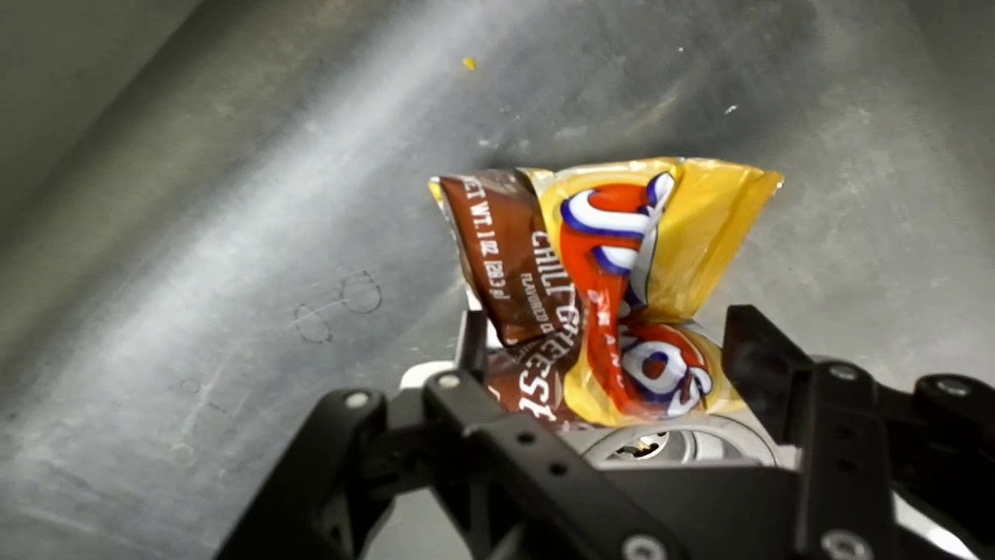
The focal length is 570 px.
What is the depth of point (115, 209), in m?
0.190
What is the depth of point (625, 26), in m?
0.182
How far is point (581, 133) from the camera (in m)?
0.196
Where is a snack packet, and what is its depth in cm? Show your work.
Location: (599, 243)
Opposite edges: (604, 164), (623, 424)
Span in the image = √((623 − 604)² + (424 − 164)²) = 261 px
Real span ≈ 7.7 cm
Distance from the camera = focal length × real span ÷ span in the image = 570 × 7.7 ÷ 261 = 16.8 cm
